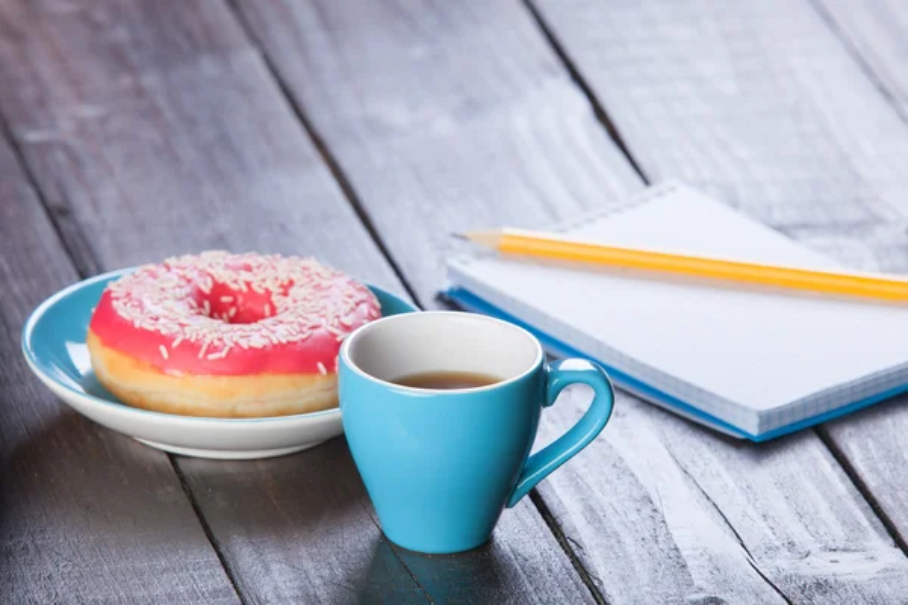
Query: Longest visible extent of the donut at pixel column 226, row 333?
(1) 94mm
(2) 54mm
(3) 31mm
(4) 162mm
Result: (1)
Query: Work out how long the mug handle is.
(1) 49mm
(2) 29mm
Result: (1)
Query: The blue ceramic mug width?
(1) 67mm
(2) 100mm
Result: (1)
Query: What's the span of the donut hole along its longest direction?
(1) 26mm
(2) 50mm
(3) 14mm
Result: (1)
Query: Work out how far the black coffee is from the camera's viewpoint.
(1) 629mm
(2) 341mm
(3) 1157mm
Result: (1)
